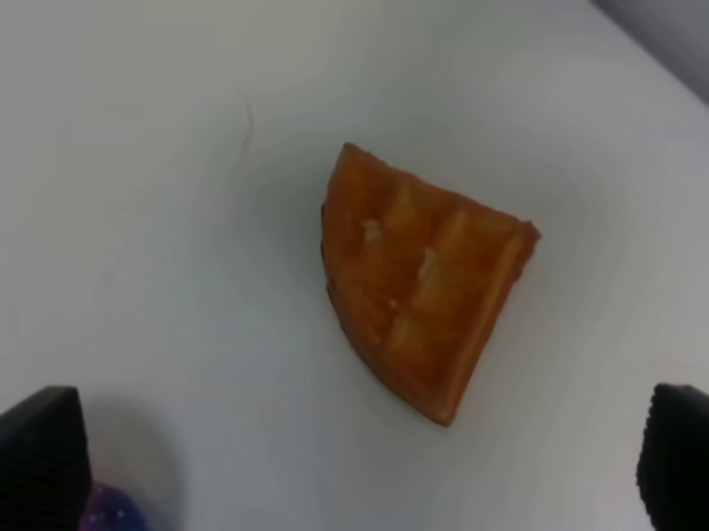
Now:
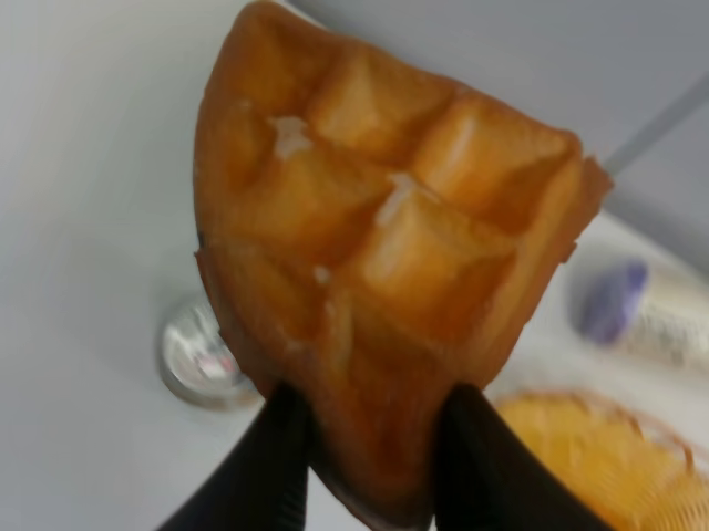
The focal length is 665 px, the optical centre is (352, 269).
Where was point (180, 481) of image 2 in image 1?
out of view
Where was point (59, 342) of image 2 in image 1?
out of view
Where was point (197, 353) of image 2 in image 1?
out of view
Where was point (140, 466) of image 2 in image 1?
out of view
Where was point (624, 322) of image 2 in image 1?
out of view
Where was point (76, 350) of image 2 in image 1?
out of view
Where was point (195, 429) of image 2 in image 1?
out of view
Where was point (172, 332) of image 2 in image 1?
out of view
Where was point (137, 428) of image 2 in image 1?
out of view
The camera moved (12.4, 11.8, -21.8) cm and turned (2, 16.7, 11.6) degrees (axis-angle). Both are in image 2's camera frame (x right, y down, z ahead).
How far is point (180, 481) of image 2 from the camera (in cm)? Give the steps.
In image 1: out of view, so can't triangulate
Depth ≈ 39.1 cm
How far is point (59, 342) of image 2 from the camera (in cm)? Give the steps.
In image 1: out of view, so can't triangulate
Depth ≈ 41.9 cm
